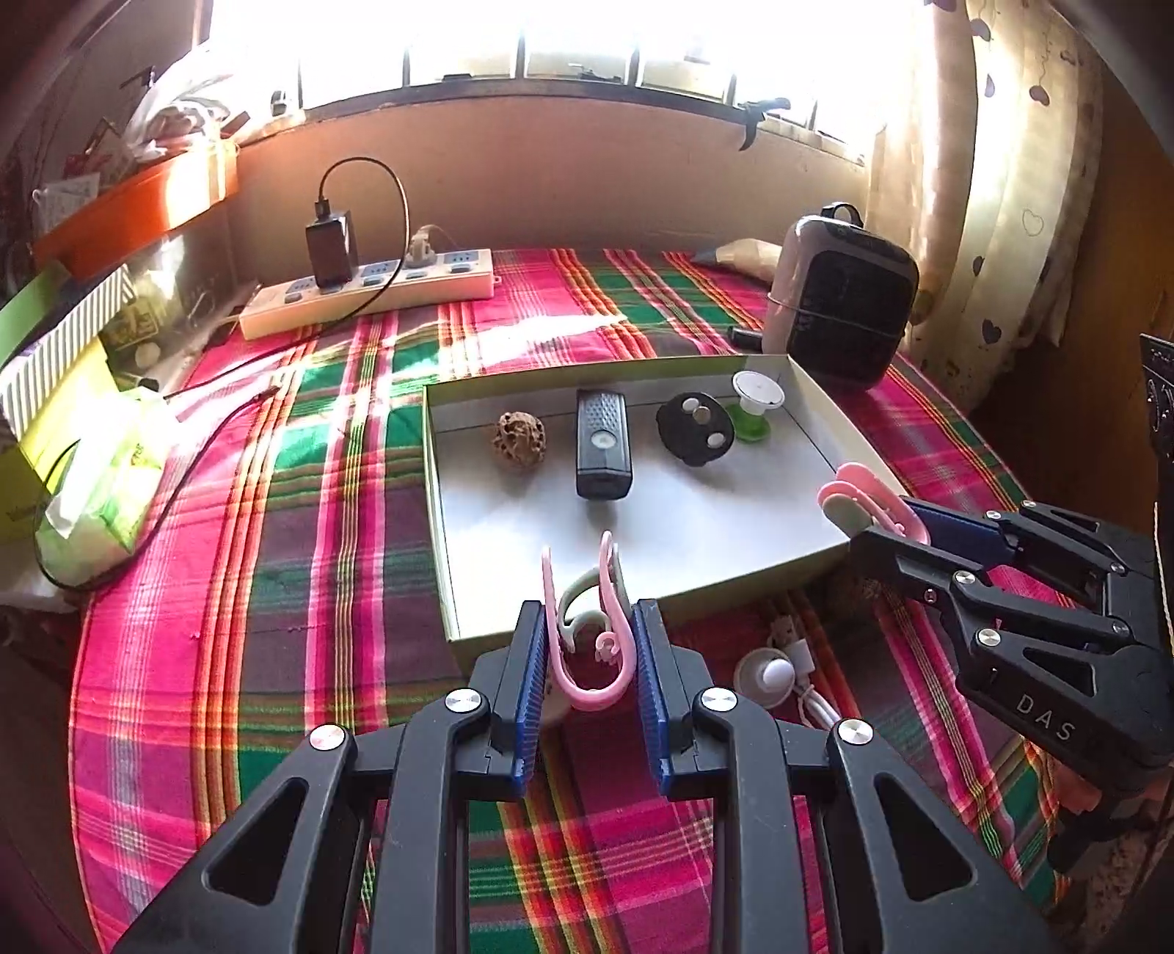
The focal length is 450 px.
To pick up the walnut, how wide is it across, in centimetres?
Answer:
2.5 cm
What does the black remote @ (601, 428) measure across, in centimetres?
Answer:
2.6 cm
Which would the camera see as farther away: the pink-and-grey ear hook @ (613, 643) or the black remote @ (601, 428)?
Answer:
The black remote
